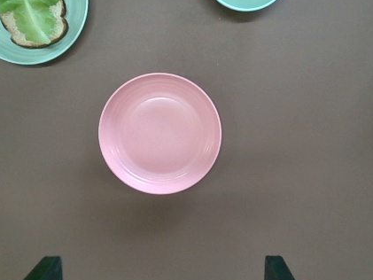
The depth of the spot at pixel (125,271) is 61.4 centimeters.
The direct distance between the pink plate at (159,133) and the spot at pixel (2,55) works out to 27.9 centimeters.
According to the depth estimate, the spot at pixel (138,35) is 55.2 centimeters from the camera.
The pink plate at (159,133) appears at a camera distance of 57.3 centimeters.
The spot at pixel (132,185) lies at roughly 56.5 centimeters from the camera.
